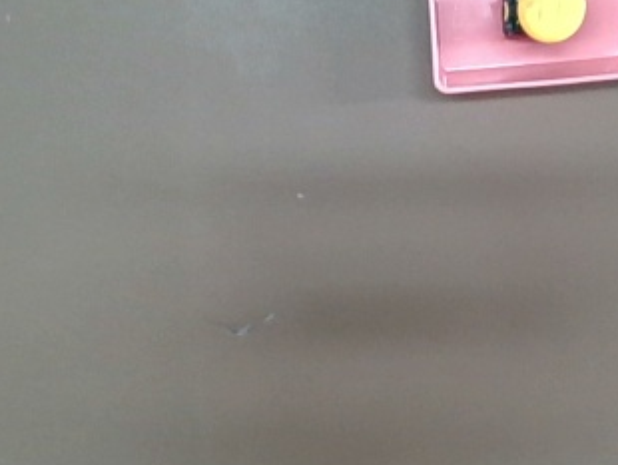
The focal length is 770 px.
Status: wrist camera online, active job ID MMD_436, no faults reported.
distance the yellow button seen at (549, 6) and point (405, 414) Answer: 0.314 m.
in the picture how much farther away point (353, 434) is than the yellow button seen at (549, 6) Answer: 0.160 m.
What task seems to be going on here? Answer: It may be picking up or placing small items in a tray, but no action is clearly visible.
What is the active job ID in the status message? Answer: MMD_436
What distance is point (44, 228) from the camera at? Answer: 0.572 m.
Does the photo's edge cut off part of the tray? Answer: Yes, the tray runs out of view at the edge of the photo.
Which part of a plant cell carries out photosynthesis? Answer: The chloroplast
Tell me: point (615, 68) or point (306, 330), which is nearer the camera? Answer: Point (615, 68).
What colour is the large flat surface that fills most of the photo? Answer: Grey, slightly brownish
